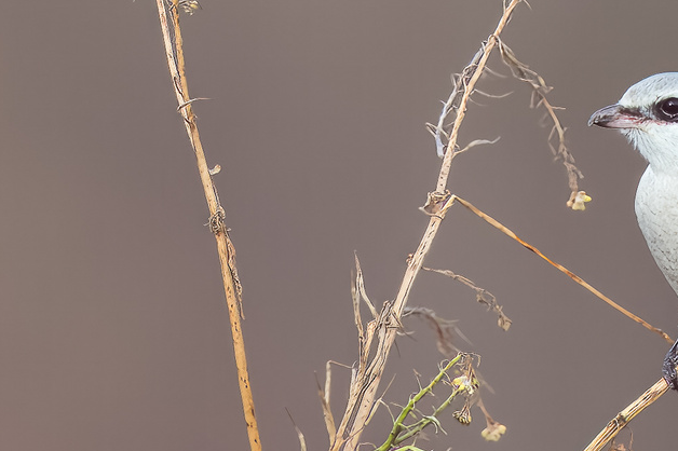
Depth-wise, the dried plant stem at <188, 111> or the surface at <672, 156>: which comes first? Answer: the dried plant stem at <188, 111>
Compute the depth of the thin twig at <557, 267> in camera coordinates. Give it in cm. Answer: 55.7 cm
